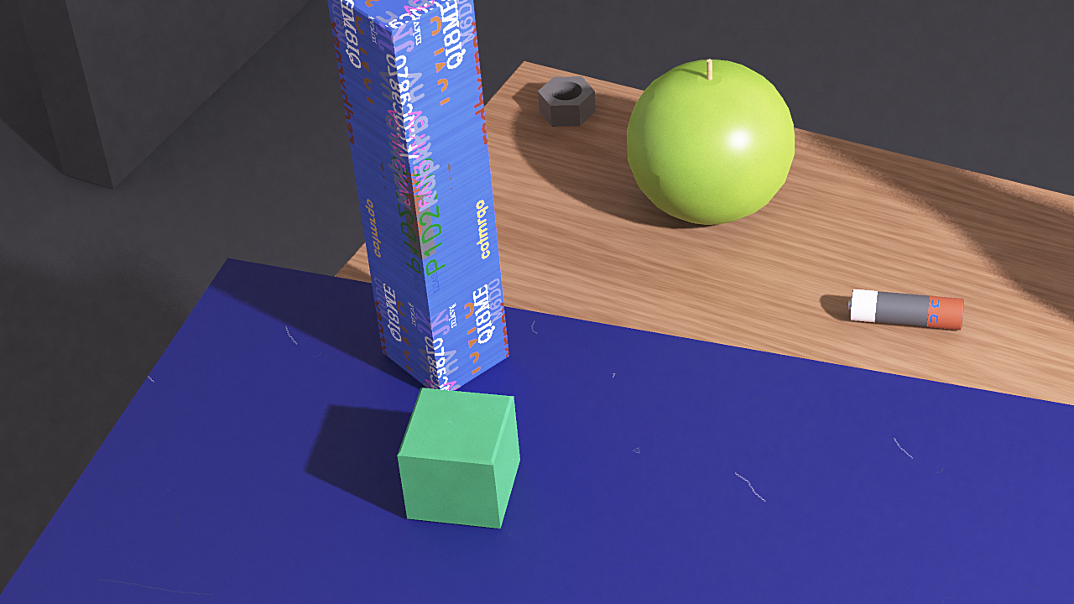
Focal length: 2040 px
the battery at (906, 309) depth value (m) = 0.92
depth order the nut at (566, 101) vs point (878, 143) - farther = point (878, 143)
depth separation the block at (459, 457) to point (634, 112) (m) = 0.15
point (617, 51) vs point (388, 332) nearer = point (388, 332)
